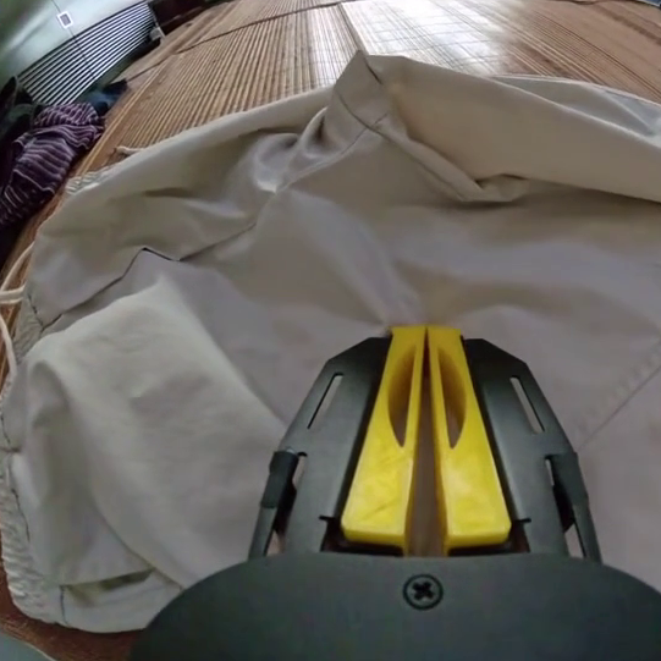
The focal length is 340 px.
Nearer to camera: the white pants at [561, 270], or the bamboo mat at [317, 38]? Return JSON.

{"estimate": "white pants"}

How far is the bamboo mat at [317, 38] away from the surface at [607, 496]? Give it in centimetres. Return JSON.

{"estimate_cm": 73.6}

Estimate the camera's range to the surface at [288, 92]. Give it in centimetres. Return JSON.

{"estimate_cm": 38.8}

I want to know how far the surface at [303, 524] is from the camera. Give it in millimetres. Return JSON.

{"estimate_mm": 65}

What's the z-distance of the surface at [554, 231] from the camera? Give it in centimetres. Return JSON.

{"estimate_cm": 18.7}

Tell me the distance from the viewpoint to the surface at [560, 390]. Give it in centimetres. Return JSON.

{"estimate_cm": 15.0}

